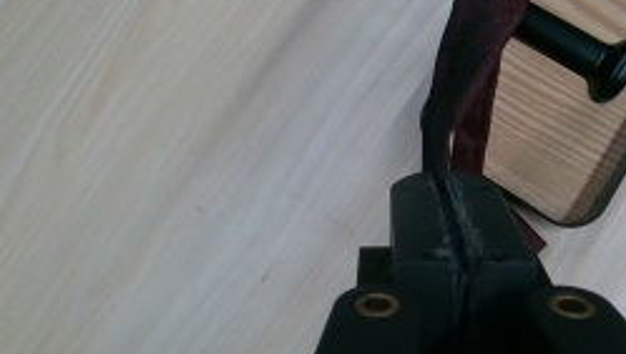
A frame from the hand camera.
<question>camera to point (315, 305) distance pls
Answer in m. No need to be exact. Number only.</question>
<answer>0.29</answer>
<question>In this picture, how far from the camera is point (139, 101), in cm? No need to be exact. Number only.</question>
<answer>33</answer>
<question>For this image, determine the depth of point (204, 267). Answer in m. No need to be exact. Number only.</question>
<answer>0.31</answer>
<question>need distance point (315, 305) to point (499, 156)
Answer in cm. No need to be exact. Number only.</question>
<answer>12</answer>
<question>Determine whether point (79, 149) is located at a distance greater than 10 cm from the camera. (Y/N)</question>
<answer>Y</answer>
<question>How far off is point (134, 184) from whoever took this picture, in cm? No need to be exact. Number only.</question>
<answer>33</answer>
